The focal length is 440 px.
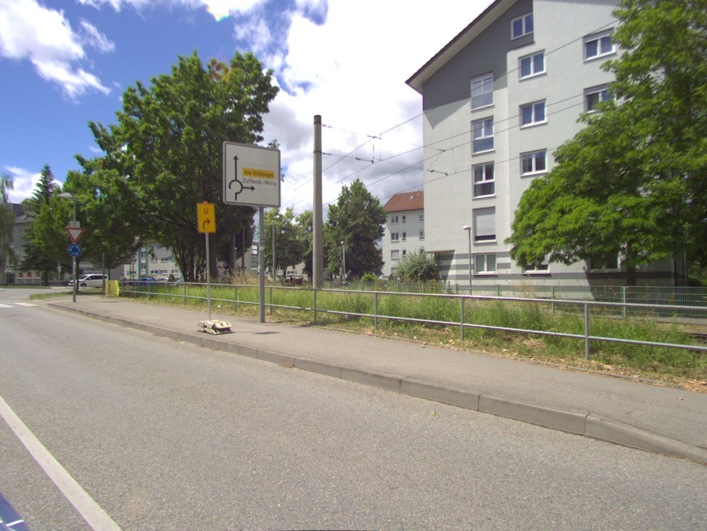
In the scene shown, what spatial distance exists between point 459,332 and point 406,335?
3.51 ft

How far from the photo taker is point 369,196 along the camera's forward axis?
207 ft

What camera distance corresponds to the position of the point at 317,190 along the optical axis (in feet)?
48.8

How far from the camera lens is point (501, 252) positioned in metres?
26.7

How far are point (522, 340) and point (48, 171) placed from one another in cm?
6840

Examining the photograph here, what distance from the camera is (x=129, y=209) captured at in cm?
2321

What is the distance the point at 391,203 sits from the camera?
74.6 meters

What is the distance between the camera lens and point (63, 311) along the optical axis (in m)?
17.4

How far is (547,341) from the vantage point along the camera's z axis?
25.6 ft

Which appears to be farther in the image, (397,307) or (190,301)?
(190,301)

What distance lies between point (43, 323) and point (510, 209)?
23.2 m

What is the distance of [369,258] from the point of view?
51.4 metres

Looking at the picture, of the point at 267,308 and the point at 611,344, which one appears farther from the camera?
the point at 267,308

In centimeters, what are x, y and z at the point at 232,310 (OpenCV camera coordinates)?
(-404, 145, 1446)

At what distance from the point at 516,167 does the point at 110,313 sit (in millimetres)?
21960

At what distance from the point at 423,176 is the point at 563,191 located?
12259mm

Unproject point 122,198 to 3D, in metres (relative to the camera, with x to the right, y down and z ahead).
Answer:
(-11.75, -3.27, 21.74)

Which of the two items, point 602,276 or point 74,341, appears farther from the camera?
point 602,276

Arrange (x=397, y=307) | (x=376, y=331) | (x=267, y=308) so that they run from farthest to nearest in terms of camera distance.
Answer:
(x=267, y=308)
(x=397, y=307)
(x=376, y=331)

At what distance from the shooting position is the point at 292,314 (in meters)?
12.3

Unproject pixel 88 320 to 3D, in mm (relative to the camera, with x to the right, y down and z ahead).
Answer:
(-8572, 1718, 13769)

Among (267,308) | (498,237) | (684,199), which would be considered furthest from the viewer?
(498,237)

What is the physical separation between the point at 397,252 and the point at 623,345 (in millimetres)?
63947
